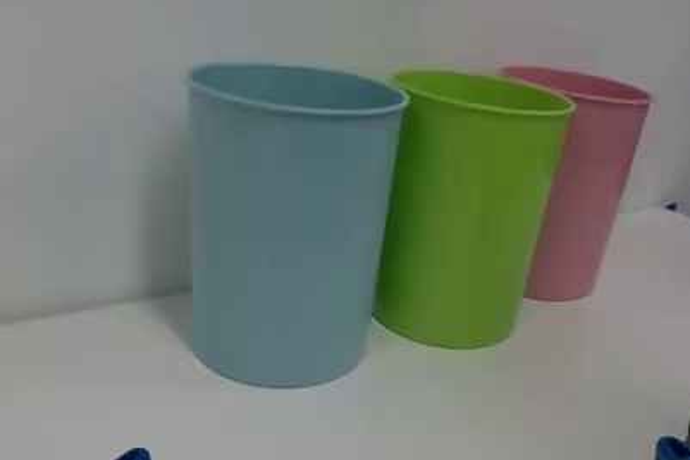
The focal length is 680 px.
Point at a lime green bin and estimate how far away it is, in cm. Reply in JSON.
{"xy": [472, 183], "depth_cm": 51.7}
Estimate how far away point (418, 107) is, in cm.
50.8
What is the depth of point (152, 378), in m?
0.484
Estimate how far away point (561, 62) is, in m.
0.753
